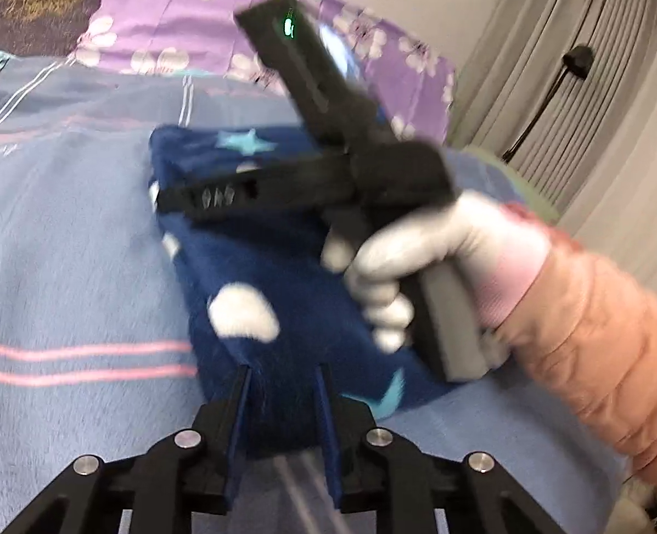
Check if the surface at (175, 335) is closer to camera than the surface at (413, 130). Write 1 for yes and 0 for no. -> 1
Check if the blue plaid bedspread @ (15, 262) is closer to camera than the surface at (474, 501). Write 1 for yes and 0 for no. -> 0
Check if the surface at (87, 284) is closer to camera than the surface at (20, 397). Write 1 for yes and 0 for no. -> 0
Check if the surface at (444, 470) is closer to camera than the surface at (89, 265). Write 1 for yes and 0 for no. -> 1
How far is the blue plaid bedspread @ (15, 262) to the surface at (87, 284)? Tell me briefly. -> Roughly 2 inches.
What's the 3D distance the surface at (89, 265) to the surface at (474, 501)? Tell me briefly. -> Close to 8 inches.
